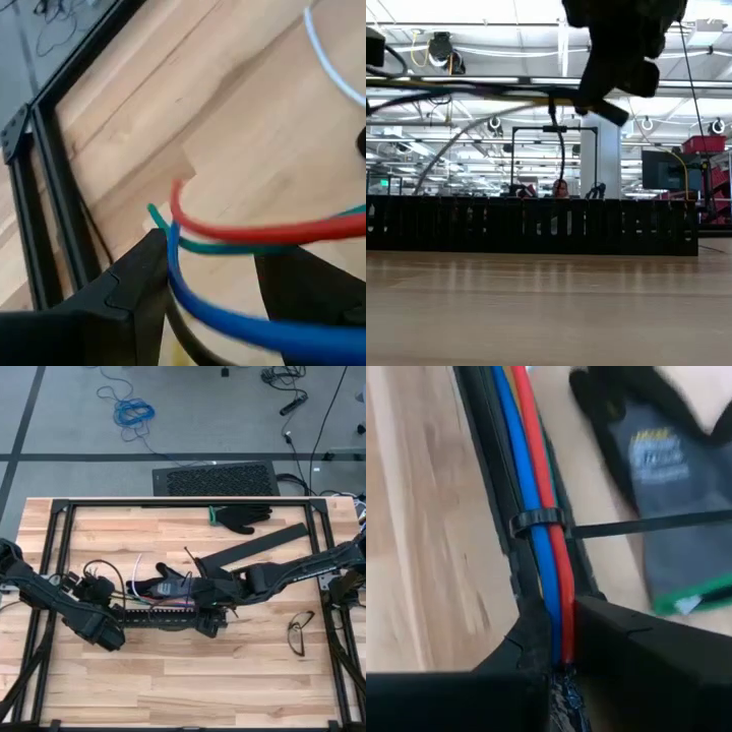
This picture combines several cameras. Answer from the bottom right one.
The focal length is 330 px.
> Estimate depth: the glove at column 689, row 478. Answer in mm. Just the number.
243
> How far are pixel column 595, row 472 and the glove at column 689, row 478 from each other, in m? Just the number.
0.069
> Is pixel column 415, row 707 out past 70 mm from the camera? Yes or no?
No.
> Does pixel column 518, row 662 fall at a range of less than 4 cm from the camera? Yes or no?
No.
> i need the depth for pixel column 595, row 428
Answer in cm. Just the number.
26.8
